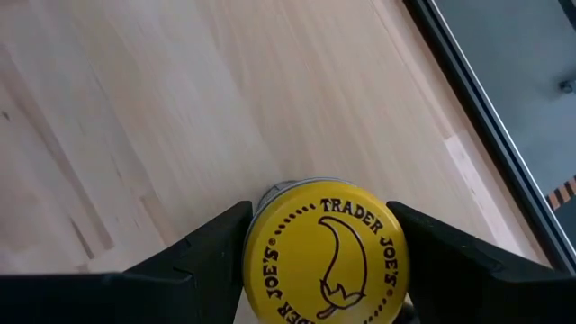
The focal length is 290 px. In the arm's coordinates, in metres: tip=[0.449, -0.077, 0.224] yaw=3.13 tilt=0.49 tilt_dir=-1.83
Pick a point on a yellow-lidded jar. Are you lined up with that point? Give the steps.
Yellow-lidded jar: at (327, 252)
Going straight down, the gripper lands at: (322, 212)
Gap right in the image: about -0.006 m
Gap up in the image: about -0.009 m
Image right, in the arm's axes = (cos(yaw), sin(yaw)) = (cos(3.13), sin(3.13)) = (-1.000, 0.012)
Image up, in the arm's axes = (-sin(yaw), cos(yaw)) = (-0.012, -1.000)
Move = gap right * image right + gap up * image up = -0.006 * (-1.000, 0.012) + (-0.009) * (-0.012, -1.000) = (0.006, 0.009) m
New position = tip + move = (0.449, -0.077) + (0.006, 0.009) = (0.455, -0.068) m
Length of the move = sqrt(0.006^2 + 0.009^2) = 0.011 m
Lined up (within 0.02 m)? 0.011 < 0.02, so yes
